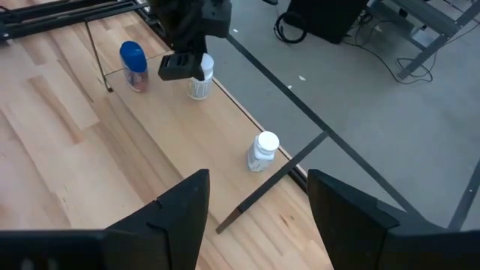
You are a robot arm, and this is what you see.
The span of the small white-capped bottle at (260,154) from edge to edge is 46mm.
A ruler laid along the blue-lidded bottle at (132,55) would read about 101mm.
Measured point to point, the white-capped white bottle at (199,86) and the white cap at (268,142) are 181mm apart.
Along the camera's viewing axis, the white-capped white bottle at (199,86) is 486mm out.
